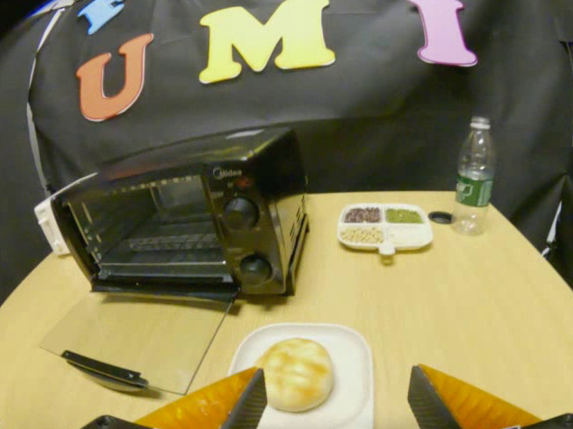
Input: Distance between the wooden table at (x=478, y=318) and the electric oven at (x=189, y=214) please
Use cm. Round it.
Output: 52 cm
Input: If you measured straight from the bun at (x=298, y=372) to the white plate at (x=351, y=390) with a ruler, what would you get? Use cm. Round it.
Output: 6 cm
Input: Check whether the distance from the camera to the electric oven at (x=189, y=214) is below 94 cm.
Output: yes
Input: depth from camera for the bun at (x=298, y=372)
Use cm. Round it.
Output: 20 cm
